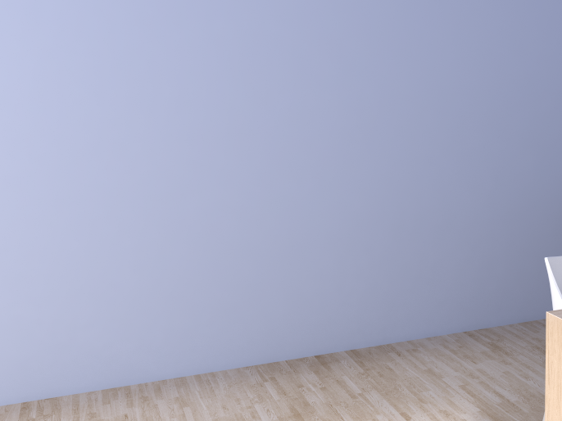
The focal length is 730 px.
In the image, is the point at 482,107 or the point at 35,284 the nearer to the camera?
the point at 35,284

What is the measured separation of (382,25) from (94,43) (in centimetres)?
132

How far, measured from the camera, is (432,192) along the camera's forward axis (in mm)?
3619

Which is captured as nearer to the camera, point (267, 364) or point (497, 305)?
point (267, 364)

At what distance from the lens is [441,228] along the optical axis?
144 inches

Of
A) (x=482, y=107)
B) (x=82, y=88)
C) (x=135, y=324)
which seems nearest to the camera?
(x=82, y=88)

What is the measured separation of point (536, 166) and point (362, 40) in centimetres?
118

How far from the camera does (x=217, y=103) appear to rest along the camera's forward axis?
10.7ft

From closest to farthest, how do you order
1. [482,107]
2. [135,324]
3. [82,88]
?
[82,88] → [135,324] → [482,107]

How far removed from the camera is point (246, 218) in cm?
339

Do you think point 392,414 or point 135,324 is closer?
point 392,414

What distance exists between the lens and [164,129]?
3.22 m

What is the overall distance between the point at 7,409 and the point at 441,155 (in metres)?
2.30

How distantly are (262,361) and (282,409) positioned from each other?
516 millimetres

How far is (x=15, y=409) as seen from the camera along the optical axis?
3190 mm

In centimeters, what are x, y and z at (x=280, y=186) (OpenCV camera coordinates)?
(0, -11, 340)

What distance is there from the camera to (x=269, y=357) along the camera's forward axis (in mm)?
3527

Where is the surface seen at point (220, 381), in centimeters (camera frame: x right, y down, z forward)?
(-27, 78, 335)

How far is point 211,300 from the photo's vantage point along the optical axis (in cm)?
340

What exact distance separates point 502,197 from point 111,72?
2.04 metres

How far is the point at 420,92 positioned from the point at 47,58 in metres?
1.71

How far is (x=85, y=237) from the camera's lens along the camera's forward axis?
3209 mm

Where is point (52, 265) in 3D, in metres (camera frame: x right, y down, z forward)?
(-0.98, 0.24, 3.19)
